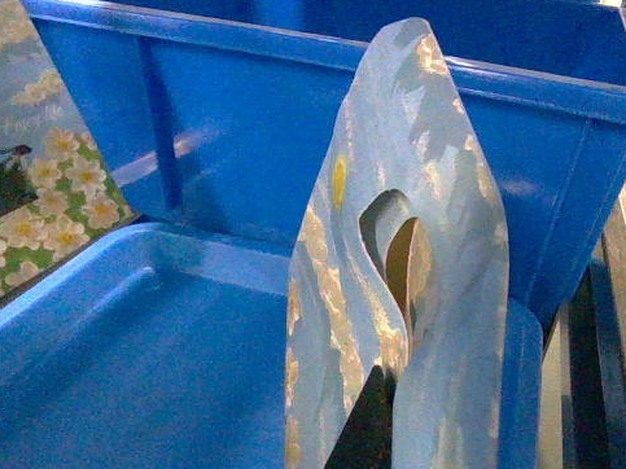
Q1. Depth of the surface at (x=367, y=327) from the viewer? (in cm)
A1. Approximately 10.2 cm

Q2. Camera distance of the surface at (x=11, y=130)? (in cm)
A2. Approximately 26.9 cm

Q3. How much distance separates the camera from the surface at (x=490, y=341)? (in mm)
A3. Approximately 63 mm

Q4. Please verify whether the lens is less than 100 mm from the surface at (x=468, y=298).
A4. Yes

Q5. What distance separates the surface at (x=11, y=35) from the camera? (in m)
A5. Approximately 0.270 m

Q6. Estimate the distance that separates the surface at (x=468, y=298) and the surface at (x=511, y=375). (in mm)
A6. Approximately 260 mm

